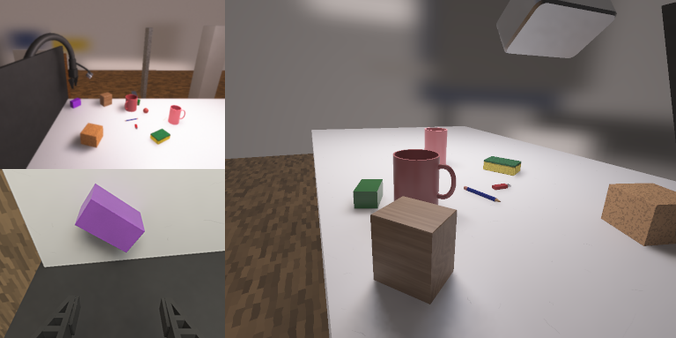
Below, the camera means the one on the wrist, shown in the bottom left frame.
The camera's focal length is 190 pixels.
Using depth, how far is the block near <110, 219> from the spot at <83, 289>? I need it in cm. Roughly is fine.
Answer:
approximately 12 cm
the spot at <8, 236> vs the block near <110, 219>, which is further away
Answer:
the spot at <8, 236>
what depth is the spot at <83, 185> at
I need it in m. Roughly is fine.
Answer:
approximately 0.26 m
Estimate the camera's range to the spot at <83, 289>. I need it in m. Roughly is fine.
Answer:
approximately 0.30 m
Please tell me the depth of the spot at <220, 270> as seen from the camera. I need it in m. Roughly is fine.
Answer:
approximately 0.29 m
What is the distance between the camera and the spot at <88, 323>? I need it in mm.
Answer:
approximately 250 mm
